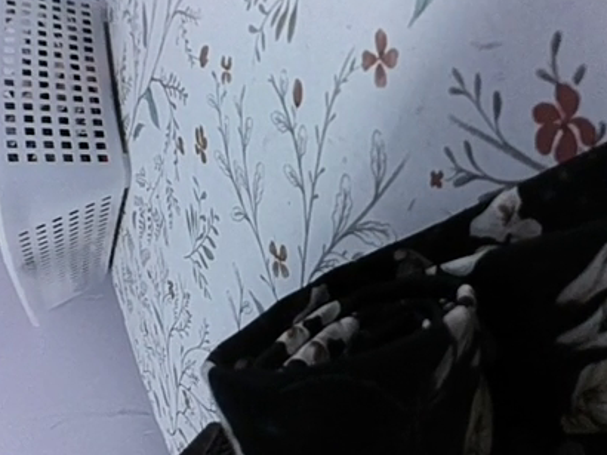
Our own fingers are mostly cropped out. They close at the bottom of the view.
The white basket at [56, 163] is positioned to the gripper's left.
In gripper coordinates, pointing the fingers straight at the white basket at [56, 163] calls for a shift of 9 in left and 1 in down.
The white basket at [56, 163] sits 12 in from the camera.
